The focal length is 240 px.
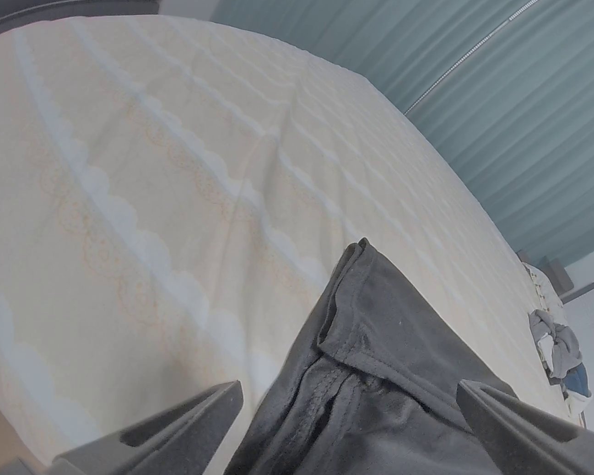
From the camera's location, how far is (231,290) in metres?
0.123

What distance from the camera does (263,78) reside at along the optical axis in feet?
1.035

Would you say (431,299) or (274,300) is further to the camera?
(431,299)

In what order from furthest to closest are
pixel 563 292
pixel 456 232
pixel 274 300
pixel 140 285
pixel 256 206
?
1. pixel 563 292
2. pixel 456 232
3. pixel 256 206
4. pixel 274 300
5. pixel 140 285

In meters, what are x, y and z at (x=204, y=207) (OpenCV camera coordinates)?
(-0.056, -0.019, 0.144)

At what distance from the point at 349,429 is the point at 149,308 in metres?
0.112

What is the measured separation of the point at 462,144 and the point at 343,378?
1.621 metres

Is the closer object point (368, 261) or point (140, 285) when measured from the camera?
point (140, 285)

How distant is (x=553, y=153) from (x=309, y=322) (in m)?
1.820

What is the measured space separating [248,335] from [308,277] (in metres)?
0.059

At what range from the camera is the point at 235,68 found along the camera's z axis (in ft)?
0.954

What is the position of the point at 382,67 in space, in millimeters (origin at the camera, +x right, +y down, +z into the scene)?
(464, -1057, 1234)

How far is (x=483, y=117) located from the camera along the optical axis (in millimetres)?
1079

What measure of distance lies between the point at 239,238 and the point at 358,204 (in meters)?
0.150

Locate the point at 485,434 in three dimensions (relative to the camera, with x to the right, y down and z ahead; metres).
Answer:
(0.062, 0.067, 0.047)

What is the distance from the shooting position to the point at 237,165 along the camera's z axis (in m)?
0.182

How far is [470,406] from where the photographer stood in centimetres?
6.1

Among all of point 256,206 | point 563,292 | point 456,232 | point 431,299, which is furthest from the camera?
point 563,292

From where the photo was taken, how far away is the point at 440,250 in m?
0.313

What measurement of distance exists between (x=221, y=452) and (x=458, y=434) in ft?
0.562

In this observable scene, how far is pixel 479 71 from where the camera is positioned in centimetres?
96.7

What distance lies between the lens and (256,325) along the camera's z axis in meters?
0.118

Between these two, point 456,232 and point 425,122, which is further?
point 425,122
